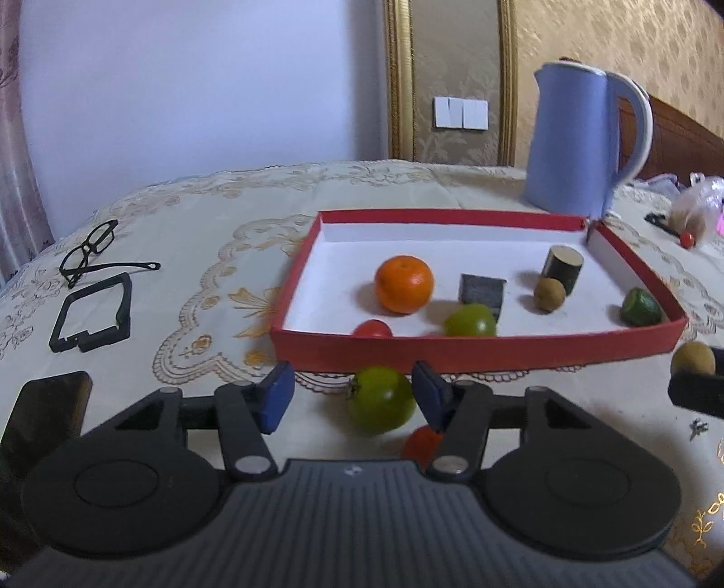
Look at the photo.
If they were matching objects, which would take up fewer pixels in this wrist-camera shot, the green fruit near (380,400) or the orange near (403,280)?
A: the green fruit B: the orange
B
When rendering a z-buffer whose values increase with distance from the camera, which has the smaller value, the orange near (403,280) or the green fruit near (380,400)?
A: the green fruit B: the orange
A
